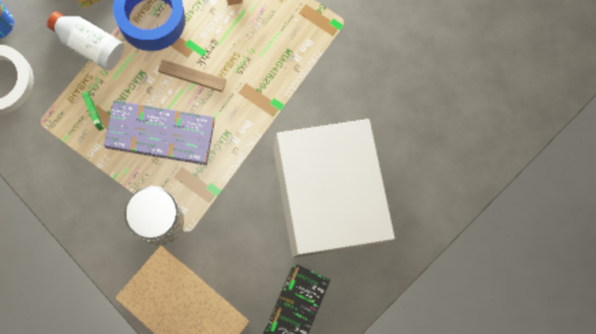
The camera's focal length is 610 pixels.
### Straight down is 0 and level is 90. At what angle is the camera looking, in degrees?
12

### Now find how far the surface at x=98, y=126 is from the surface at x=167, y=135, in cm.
10.7

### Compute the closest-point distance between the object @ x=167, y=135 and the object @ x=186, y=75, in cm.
4.9

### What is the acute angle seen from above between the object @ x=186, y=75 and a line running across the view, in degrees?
17

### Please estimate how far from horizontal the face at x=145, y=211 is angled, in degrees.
0

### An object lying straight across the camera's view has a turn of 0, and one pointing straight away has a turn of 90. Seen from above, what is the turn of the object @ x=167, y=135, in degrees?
9

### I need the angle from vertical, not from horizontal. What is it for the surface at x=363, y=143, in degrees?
90

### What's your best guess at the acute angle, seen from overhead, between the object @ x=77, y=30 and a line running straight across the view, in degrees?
30

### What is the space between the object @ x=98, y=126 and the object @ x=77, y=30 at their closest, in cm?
4.7

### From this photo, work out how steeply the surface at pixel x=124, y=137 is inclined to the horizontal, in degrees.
0

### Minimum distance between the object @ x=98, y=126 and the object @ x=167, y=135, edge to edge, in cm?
1.0

